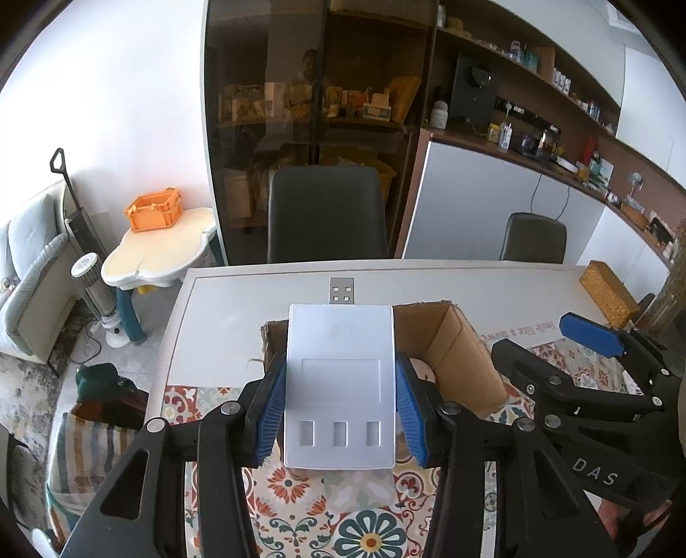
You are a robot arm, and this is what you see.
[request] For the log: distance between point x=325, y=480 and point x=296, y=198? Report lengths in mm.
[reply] 743 mm.
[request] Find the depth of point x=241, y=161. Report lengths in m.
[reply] 0.962 m.
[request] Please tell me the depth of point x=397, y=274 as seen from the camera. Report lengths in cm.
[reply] 58.5 cm.
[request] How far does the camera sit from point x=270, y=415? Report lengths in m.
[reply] 0.080 m.
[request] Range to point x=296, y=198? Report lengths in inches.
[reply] 30.7 in.
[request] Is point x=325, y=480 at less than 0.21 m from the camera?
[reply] Nope.
